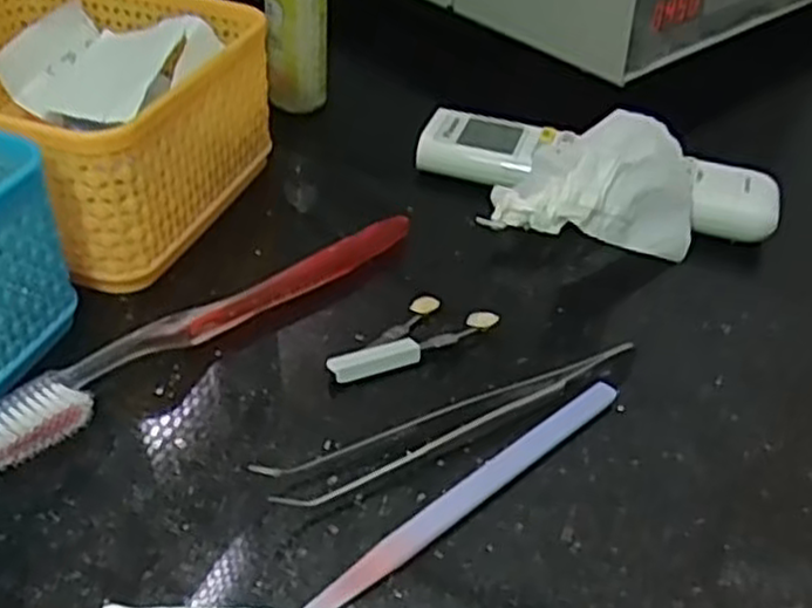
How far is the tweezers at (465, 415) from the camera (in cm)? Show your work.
Edges: (254, 473), (633, 349)
Physical span across the view ≈ 13.2 cm
Span in pixels = √((633 - 254)² + (473 - 349)²) = 399 px
Focal length ≈ 860 px
Distance from the camera = focal length × physical span / span in pixels = 860 × 13.2 / 399 = 28.5 cm
